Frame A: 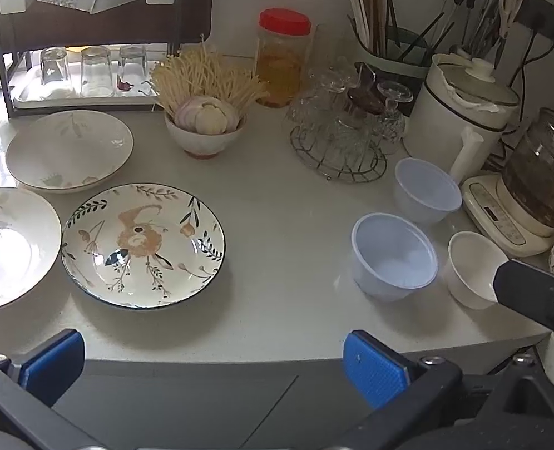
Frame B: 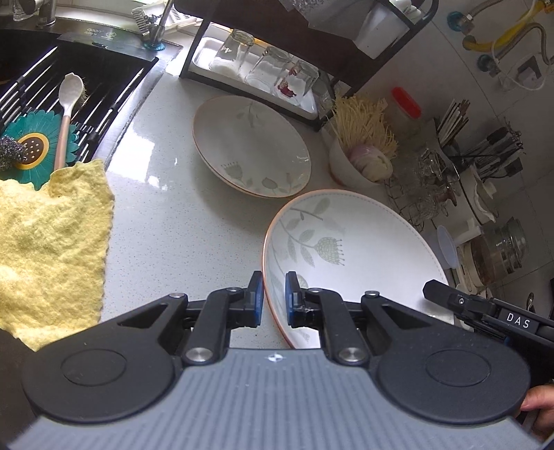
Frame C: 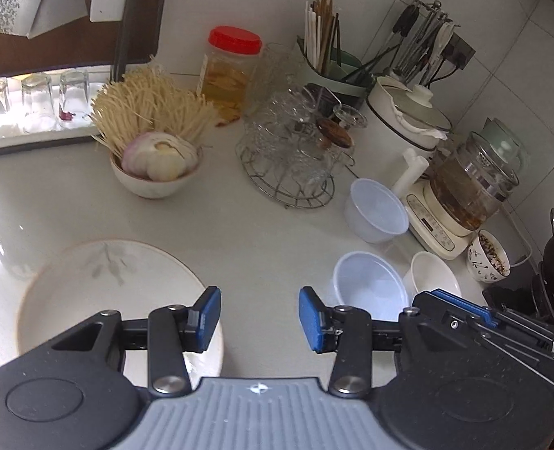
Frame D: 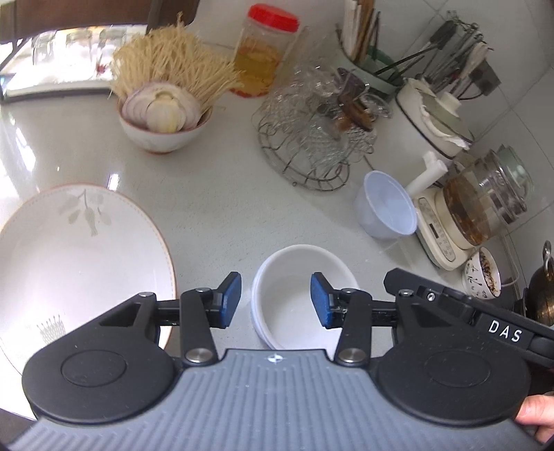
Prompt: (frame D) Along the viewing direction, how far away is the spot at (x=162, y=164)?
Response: About 29.9 cm.

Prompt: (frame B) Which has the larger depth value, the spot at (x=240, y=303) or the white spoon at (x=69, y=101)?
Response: The white spoon at (x=69, y=101) is deeper.

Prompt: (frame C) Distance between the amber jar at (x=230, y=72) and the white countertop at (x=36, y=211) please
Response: About 36.9 cm, straight-line.

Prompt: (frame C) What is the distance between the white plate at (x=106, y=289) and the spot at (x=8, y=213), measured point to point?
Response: I get 17.9 cm.

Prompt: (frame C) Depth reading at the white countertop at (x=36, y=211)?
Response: The white countertop at (x=36, y=211) sits about 29.2 cm away.

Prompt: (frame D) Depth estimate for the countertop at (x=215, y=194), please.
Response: Close to 31.0 cm.

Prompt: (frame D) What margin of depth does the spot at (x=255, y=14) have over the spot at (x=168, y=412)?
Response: Around 29.1 cm, I think.

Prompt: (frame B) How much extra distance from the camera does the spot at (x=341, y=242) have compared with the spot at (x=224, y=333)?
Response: 15.1 cm.

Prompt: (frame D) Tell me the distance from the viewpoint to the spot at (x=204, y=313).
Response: 8.2 cm.

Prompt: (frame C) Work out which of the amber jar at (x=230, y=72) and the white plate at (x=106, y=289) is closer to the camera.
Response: The white plate is nearer.

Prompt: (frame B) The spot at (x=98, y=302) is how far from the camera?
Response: 18.6 cm.

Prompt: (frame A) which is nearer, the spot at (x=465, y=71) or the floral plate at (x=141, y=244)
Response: The floral plate at (x=141, y=244) is the nearer one.

